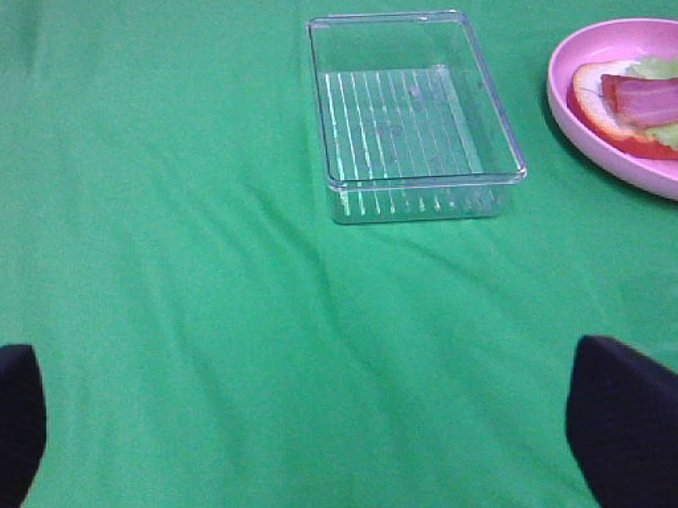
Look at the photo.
* **camera-nearest of the spot at (445, 498) and the spot at (143, 299):** spot at (445, 498)
* **distance from camera to the spot at (637, 58) (inches):** 22.5
* **viewer distance to the spot at (654, 450) (inches):** 4.0
